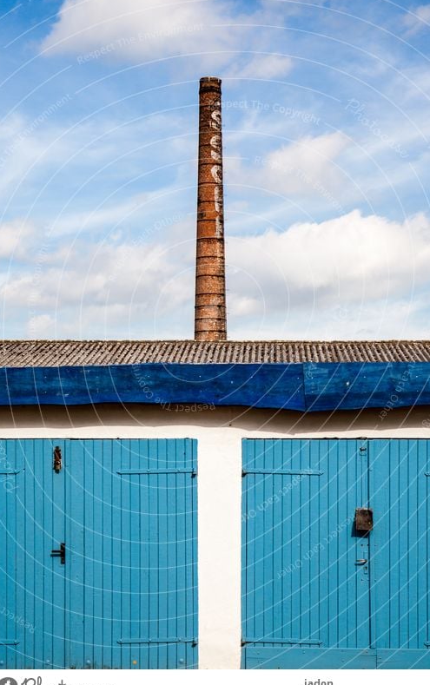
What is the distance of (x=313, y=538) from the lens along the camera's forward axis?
23.2ft

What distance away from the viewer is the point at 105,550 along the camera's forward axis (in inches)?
281

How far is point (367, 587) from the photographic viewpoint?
701 cm

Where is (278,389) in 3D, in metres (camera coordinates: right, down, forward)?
(0.66, 0.49, 6.97)

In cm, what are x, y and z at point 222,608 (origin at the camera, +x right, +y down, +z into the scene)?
(8, 280, 710)

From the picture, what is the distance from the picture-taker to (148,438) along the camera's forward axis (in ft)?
23.7

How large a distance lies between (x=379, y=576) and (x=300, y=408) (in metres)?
1.93

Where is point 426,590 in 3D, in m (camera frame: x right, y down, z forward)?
(2.19, 2.57, 7.00)

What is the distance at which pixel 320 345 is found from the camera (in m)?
10.3

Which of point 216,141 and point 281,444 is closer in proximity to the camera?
point 281,444

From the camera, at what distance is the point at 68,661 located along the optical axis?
7101 mm

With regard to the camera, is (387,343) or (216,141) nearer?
(387,343)

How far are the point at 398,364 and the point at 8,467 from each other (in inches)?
167

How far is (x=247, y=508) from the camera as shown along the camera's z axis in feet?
23.4

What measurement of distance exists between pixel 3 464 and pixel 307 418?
3290 mm

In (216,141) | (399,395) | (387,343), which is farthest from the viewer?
(216,141)

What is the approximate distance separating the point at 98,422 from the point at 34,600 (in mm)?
2000

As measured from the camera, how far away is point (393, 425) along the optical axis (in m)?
7.13

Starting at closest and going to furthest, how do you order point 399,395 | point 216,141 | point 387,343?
point 399,395 → point 387,343 → point 216,141

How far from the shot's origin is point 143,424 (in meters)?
7.25

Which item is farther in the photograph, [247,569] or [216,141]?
[216,141]

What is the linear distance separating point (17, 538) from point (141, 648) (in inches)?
68.7

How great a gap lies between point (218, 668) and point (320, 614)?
1214 millimetres
